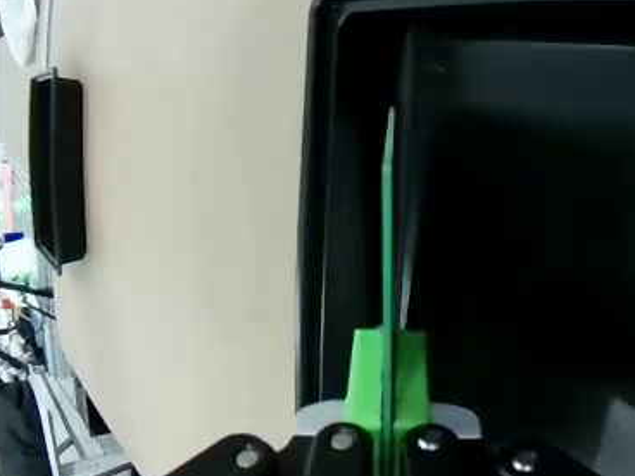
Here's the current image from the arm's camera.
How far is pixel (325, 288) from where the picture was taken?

19 cm or so.

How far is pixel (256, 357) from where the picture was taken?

30 cm or so.

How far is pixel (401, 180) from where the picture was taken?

20 cm or so.

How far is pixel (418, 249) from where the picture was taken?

19 cm or so.

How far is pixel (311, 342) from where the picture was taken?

20 cm or so.

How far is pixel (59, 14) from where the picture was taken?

62 cm or so.

